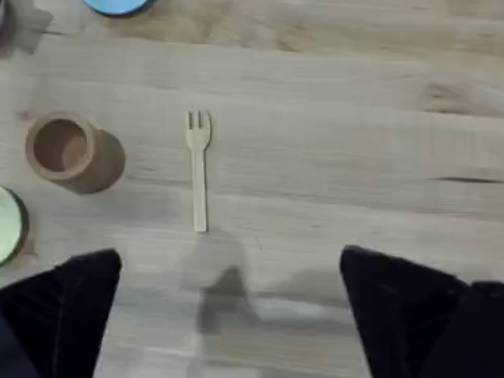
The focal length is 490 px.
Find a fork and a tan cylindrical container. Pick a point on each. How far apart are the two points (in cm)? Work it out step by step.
Fork: at (198, 122), depth: about 44.1 cm
Tan cylindrical container: at (64, 143), depth: about 42.7 cm
Difference in the image plane: about 11.8 cm
Depth difference = 44.1 - 42.7 = 1.4 cm
Straight-line distance = sqrt(difference in the image plane^2 + depth difference^2) = sqrt(11.8^2 + 1.4^2) = 11.9 cm
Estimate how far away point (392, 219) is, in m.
0.423
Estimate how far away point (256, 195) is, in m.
0.432
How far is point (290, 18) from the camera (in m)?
0.450
